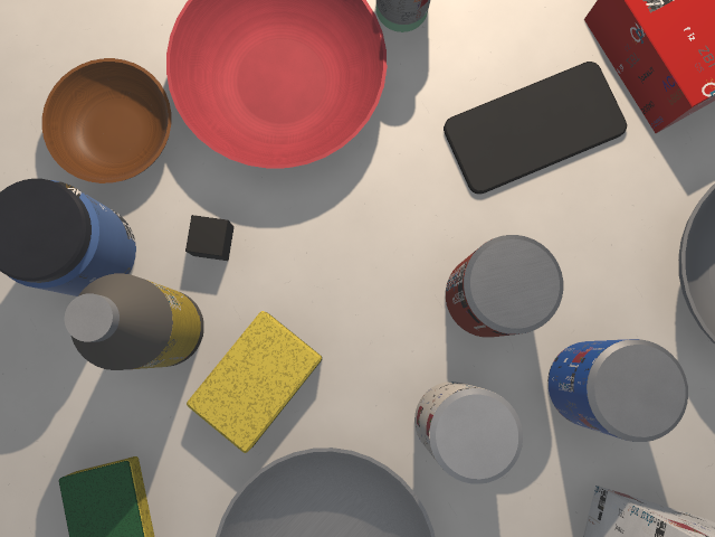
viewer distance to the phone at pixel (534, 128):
24.8 inches
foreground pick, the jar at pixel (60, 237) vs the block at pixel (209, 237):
the jar
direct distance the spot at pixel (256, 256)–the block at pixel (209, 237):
1.9 inches
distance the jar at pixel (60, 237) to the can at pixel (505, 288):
12.8 inches
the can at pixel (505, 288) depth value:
20.0 inches
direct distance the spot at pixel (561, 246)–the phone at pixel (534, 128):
4.3 inches
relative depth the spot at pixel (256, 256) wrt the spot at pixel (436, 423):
5.3 inches
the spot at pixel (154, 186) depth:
24.7 inches
